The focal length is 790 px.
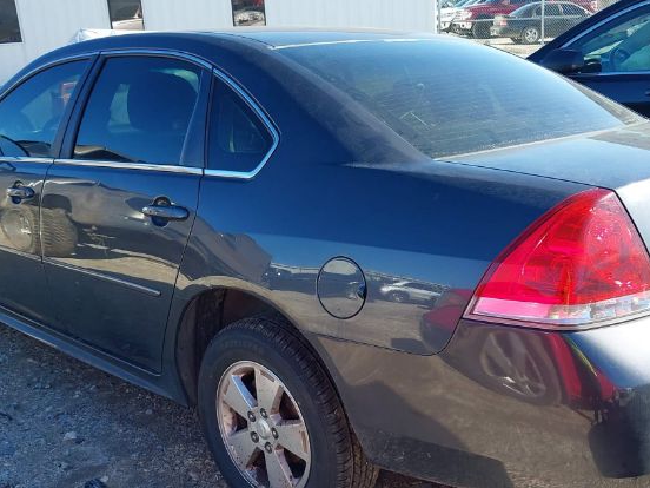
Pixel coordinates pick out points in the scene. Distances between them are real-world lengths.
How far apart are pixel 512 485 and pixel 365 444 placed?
0.44 meters

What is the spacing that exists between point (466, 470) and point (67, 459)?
1815 mm

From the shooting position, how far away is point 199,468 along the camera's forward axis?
3.07 metres

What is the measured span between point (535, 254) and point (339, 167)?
2.19ft

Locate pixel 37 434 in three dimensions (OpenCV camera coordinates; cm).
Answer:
(-123, 82, 339)

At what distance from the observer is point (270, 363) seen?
2441 millimetres

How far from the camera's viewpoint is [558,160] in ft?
7.33

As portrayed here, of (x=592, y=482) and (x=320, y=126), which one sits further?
(x=320, y=126)

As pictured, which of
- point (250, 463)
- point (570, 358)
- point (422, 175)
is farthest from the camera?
point (250, 463)

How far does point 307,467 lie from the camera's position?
2.44 m

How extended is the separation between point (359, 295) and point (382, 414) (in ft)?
1.11

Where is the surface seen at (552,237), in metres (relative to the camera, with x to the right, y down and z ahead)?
(0.55, -0.02, 1.91)

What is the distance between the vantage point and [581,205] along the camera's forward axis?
75.3 inches

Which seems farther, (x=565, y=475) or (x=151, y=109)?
(x=151, y=109)

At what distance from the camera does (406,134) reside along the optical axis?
2.41 m

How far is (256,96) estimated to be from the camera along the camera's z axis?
2.65m

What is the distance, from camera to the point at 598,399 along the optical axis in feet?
6.02

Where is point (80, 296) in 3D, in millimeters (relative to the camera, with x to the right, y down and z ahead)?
(-1007, 217, 3283)

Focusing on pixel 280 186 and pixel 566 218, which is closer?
pixel 566 218

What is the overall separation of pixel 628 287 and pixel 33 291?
2.69 m

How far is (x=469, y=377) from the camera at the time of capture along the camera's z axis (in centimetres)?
197

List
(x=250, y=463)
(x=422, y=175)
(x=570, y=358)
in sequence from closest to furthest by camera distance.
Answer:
(x=570, y=358)
(x=422, y=175)
(x=250, y=463)

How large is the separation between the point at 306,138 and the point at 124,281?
3.28 feet
